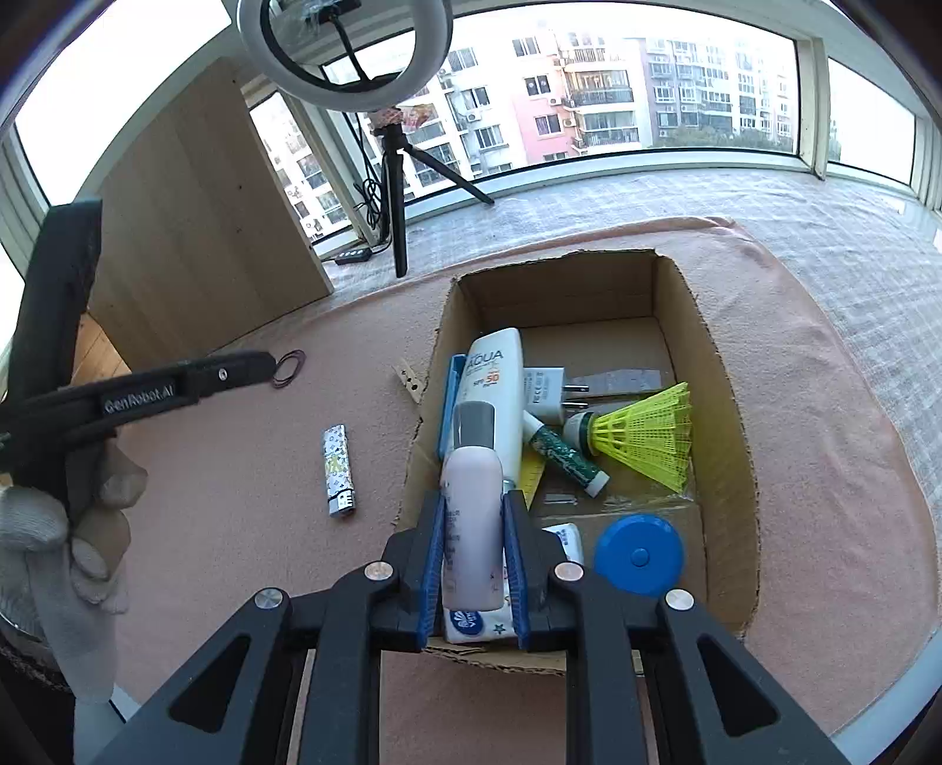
Query: Which fits the blank to make this false, closer to or farther from: 'the small white bottle @ column 472, row 474 is ___ the camera than the yellow-green shuttlecock'?
[1] closer to
[2] farther from
Result: [2]
Query: Suppose the small white bottle @ column 472, row 474 was accidentally set down in the yellow-green shuttlecock's spot. To return it, should it go left or right in this view?
[1] left
[2] right
Result: [1]
Query: Would the left-right distance between the yellow-green shuttlecock and the small white bottle @ column 472, row 474 start shrinking if the yellow-green shuttlecock rolled toward the right of the picture?
[1] yes
[2] no
Result: [2]
Query: Does reaching the yellow-green shuttlecock with the camera take a longer move than reaching the small white bottle @ column 472, row 474?
[1] yes
[2] no
Result: [1]
